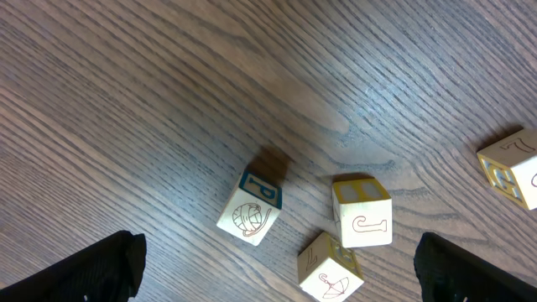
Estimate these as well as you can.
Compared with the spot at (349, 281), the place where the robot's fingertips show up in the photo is higher.
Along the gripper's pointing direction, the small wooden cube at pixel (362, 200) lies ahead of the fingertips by 5.9 centimetres.
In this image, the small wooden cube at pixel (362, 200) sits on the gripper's right.
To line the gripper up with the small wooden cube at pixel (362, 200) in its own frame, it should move 5.5 centimetres right and 2.3 centimetres down.
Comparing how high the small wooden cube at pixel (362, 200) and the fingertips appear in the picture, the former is higher.
